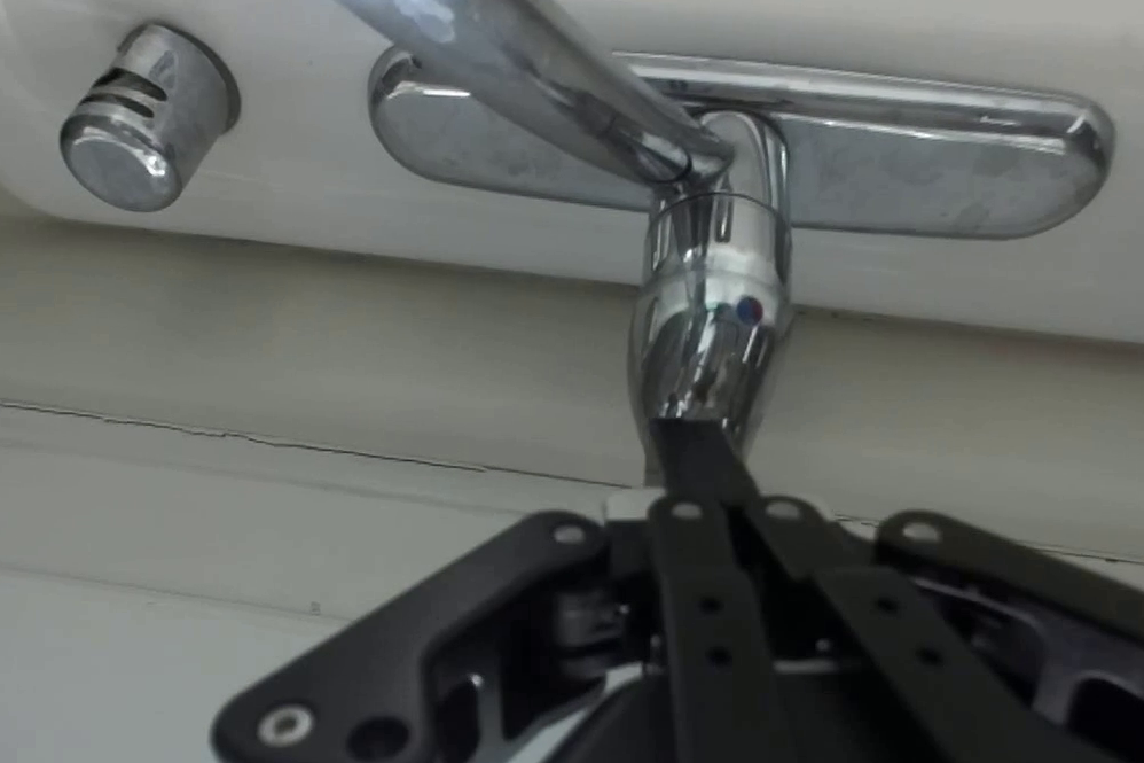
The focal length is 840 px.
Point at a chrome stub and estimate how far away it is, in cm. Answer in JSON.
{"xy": [142, 118], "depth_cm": 28.5}
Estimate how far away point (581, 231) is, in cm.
34.6
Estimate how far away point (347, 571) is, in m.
0.334
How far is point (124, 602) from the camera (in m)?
0.322
